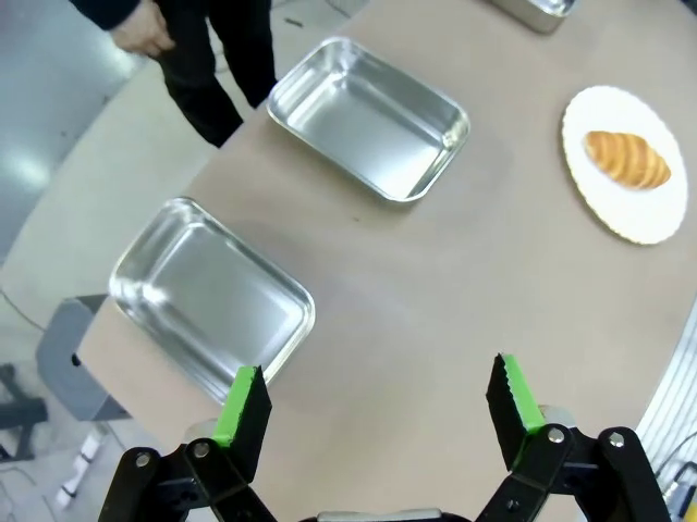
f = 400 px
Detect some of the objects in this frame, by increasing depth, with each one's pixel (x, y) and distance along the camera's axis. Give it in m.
- croissant: [627, 159]; 0.386 m
- silver metal tray: [217, 306]; 0.387 m
- white plate: [648, 216]; 0.400 m
- silver metal tray: [392, 132]; 0.419 m
- gray stool: [59, 365]; 0.808 m

